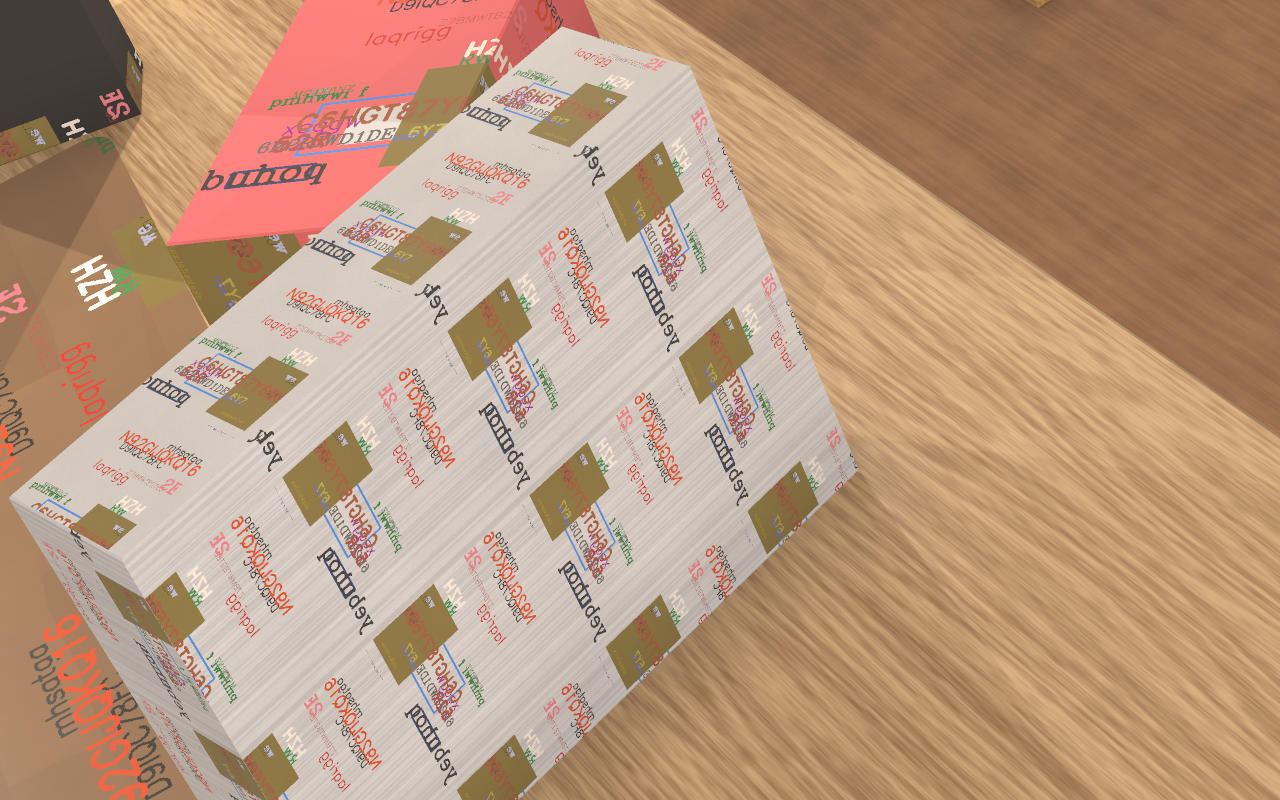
Euclidean distance the point at column 156, row 742 to the box at pixel column 455, row 455 ... 20 centimetres
estimated depth of the box at pixel column 455, row 455 ... 98 centimetres
the point at column 1209, row 255 or the point at column 701, row 552 in front ... The point at column 701, row 552
distance from camera to the point at column 156, row 742 ... 112 centimetres
the point at column 31, row 646 depth from viewpoint ... 118 centimetres
